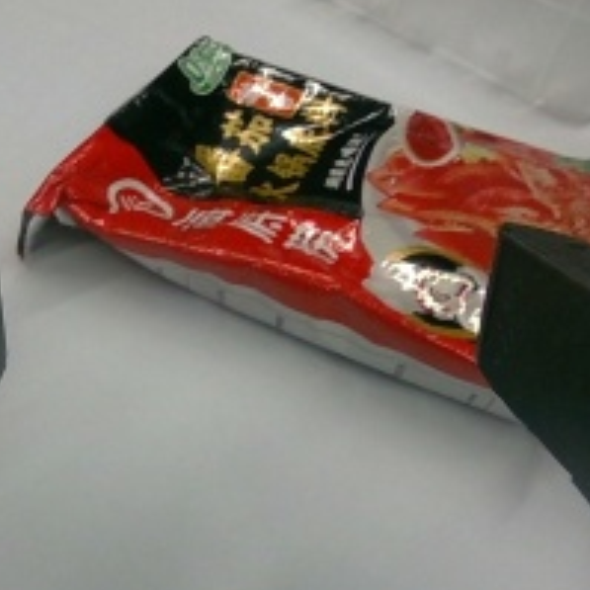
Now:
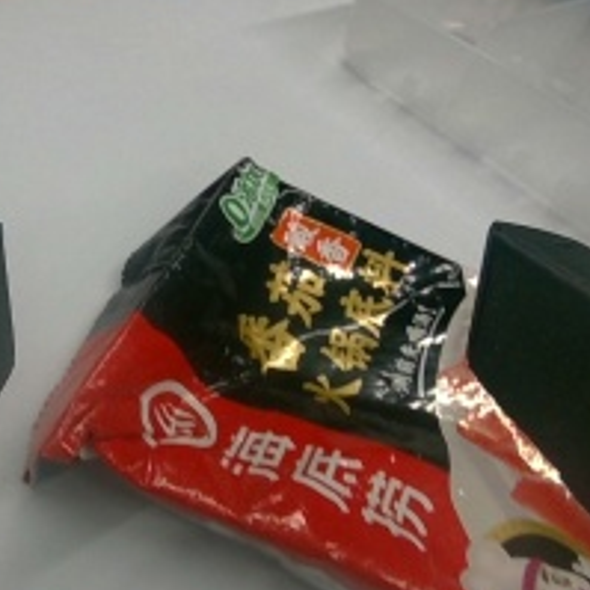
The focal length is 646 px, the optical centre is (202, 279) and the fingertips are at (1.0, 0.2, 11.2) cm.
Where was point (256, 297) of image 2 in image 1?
[211, 134]
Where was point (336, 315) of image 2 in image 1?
[281, 144]
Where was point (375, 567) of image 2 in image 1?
[290, 267]
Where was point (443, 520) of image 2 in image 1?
[352, 248]
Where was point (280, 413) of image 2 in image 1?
[226, 199]
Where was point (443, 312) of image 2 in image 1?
[373, 136]
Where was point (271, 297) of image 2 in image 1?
[224, 135]
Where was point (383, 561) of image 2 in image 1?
[297, 268]
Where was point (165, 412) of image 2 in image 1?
[130, 201]
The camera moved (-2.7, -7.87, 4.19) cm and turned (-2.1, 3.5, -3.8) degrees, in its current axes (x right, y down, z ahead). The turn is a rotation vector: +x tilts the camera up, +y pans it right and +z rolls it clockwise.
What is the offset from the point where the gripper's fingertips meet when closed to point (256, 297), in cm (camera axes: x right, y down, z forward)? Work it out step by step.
Same point in image 1: (211, 134)
Lens distortion: small
Without the rotation = (211, 134) rotated by (2.1, -3.5, 3.8) degrees = (182, 108)
Shift in y = 108 - 297 = -189 px
Pixels from centre = 108 - 279 = -171 px
Depth = (focal length · move down - pixels from centre · move ahead) / shift = (646 · (-7.87) - (-171) · 4.19) / (-189) = (-5084.02 - (-716.49)) / (-189) = -4367.53 / (-189) = 23.1 cm
Right of the camera = (x - centre x) · depth / focal length = (256 - 202) · 23.1 / 646 = 1.9 cm
Down from the camera = (y - centre y) · depth / focal length = (297 - 279) · 23.1 / 646 = 0.6 cm
Offset = (right, down, depth) - fingertips = (1.9, 0.6, 23.1) - (1.0, 0.2, 11.2) = (0.9, 0.4, 11.9) cm
Between the fingers? no
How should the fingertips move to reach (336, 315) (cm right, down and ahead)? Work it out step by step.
Same point in image 1: (281, 144)
Lens distortion: small
Without the rotation = (281, 144) rotated by (2.1, -3.5, 3.8) degrees = (251, 124)
Shift in y = 124 - 315 = -191 px
Pixels from centre = 124 - 279 = -155 px
Depth = (focal length · move down - pixels from centre · move ahead) / shift = (646 · (-7.87) - (-155) · 4.19) / (-191) = (-5084.02 - (-649.45)) / (-191) = -4434.57 / (-191) = 23.2 cm
Right of the camera = (x - centre x) · depth / focal length = (336 - 202) · 23.2 / 646 = 4.8 cm
Down from the camera = (y - centre y) · depth / focal length = (315 - 279) · 23.2 / 646 = 1.3 cm
Offset = (right, down, depth) - fingertips = (4.8, 1.3, 23.2) - (1.0, 0.2, 11.2) = (3.8, 1.1, 12.0) cm
Between the fingers? no
